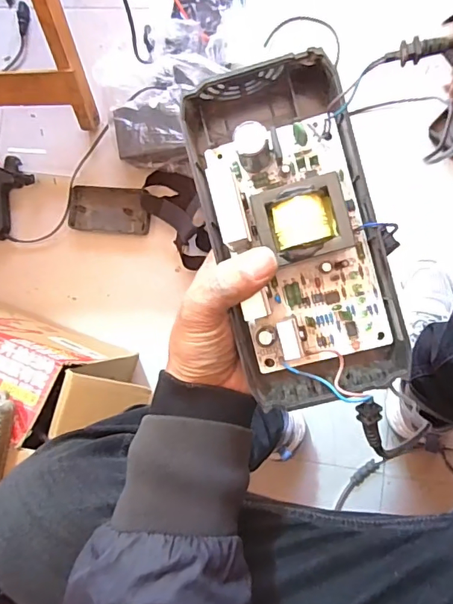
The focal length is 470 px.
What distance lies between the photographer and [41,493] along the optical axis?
13.36 inches

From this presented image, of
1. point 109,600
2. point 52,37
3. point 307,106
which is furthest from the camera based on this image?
point 52,37

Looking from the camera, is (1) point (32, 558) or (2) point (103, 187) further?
(2) point (103, 187)

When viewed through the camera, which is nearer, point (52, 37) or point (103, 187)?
point (52, 37)

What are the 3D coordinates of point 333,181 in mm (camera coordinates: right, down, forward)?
(64, -72, 281)

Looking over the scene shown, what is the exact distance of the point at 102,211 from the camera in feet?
2.85

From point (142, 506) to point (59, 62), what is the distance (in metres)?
0.73

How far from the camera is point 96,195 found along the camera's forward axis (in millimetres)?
870

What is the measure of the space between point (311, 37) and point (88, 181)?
46.4 cm

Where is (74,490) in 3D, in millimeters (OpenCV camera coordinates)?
(-111, 139, 342)

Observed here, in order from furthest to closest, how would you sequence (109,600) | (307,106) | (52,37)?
(52,37) → (307,106) → (109,600)

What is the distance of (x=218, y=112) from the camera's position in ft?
1.10

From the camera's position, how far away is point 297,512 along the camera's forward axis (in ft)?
1.23

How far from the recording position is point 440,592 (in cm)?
32.8

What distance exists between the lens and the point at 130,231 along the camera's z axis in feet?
2.81

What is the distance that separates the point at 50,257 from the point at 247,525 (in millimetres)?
692

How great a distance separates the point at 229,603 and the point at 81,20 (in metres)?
0.99

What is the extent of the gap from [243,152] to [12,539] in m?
0.31

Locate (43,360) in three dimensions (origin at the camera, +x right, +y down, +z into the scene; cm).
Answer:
(-23.2, 7.4, 59.3)

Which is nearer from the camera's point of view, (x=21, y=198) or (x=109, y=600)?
(x=109, y=600)

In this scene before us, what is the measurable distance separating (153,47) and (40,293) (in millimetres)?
491

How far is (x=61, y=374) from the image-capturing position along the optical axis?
1.936 ft

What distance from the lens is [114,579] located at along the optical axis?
0.28 metres
